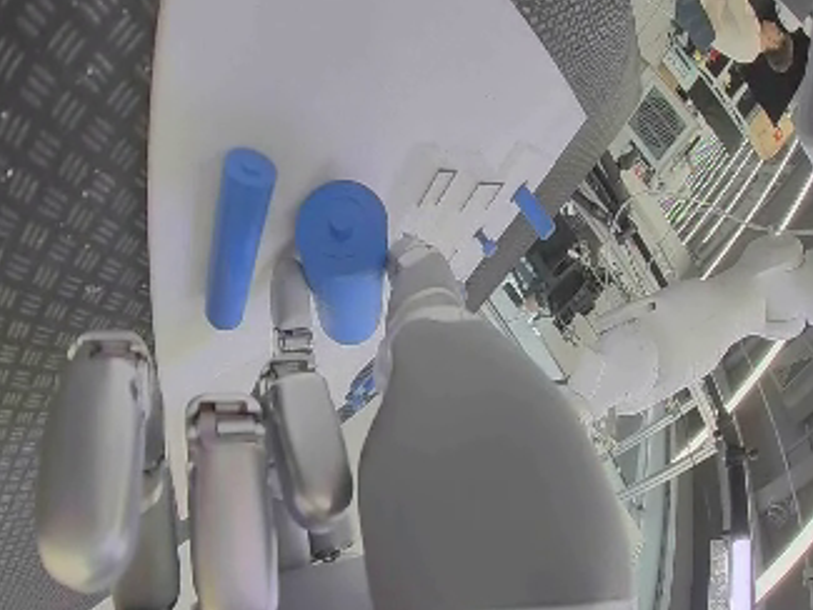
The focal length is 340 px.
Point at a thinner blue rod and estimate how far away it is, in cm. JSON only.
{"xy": [236, 238], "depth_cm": 8.7}
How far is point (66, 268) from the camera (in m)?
0.07
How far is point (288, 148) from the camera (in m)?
0.10
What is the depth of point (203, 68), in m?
0.06
